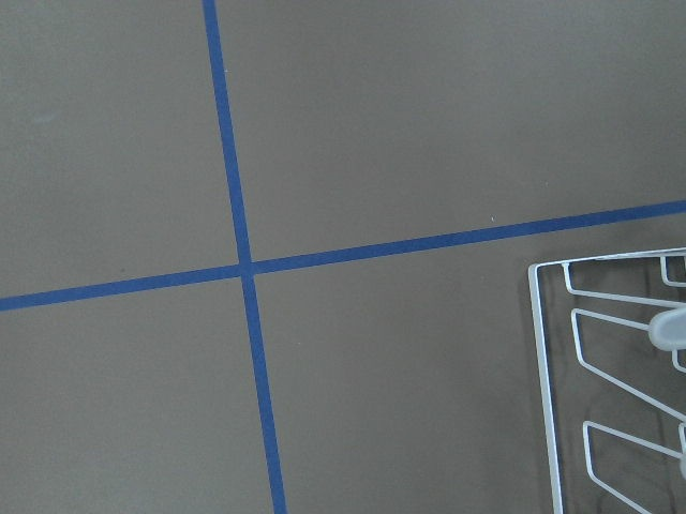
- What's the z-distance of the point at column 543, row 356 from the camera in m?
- 0.396 m.
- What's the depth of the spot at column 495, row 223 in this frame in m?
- 0.401 m.
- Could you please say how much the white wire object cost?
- Sorry, the photo can't show its price.
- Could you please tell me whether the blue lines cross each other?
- Yes, they do.
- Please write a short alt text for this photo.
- White wire rack on a grey surface with blue lines
